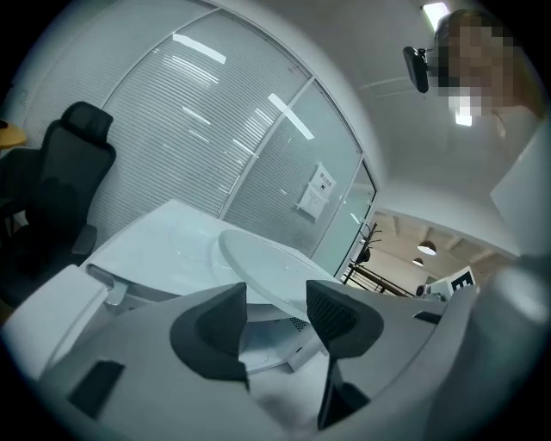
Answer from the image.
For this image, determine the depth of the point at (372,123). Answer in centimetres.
Somewhere near 131.3 centimetres.
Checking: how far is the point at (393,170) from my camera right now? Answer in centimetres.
I'd estimate 191.8 centimetres.
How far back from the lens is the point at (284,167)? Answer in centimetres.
93.5 centimetres, roughly.
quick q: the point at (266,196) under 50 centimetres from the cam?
No
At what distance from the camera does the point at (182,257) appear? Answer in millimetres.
106 millimetres from the camera.
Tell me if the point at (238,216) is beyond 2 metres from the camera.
No
